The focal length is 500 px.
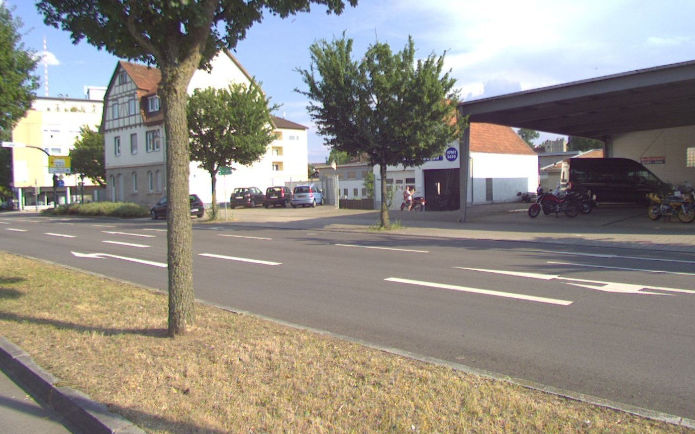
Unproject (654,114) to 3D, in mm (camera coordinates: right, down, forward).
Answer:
(14144, -4590, 22378)

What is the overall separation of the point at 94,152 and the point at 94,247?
39.2 m

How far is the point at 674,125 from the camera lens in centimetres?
2850

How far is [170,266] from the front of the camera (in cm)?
1094

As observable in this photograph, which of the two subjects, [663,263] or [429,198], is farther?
[429,198]

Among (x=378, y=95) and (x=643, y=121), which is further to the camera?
(x=643, y=121)

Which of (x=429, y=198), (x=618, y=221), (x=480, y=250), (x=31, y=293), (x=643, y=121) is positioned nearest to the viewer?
(x=31, y=293)

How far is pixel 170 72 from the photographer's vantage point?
4249 millimetres

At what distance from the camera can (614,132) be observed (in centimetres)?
3073

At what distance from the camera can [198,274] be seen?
9.54 meters

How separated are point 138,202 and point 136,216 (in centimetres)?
700

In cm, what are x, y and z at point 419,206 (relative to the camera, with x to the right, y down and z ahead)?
(495, -73, 3421)

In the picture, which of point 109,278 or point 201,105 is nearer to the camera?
point 109,278

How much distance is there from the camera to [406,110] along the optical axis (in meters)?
17.4

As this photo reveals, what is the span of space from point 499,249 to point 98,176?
46.4 meters

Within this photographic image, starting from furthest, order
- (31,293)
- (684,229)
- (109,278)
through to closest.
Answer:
(684,229)
(109,278)
(31,293)

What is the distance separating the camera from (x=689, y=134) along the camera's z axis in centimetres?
3119

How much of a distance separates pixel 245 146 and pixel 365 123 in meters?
8.25

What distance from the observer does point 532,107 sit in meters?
21.9

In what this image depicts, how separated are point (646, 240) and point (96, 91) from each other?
80499 millimetres

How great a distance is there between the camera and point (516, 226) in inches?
726

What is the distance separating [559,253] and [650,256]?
1846 millimetres

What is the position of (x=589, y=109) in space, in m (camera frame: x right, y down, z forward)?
(10.22, -4.43, 20.61)
